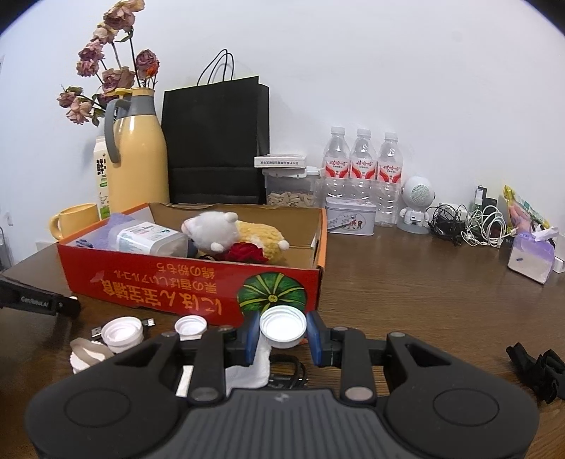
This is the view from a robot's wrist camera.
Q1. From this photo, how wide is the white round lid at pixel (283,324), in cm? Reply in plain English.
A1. A gripper closing on the white round lid at pixel (283,324) needs an opening of about 2.2 cm.

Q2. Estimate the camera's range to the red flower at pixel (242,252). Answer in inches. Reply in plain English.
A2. The red flower at pixel (242,252) has a depth from the camera of 11.3 in.

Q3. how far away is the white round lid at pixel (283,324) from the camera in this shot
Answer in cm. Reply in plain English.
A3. The camera is separated from the white round lid at pixel (283,324) by 12.1 cm.

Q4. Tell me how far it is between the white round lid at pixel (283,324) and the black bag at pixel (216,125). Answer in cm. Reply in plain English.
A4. As the crow flies, the white round lid at pixel (283,324) to the black bag at pixel (216,125) is 51.7 cm.

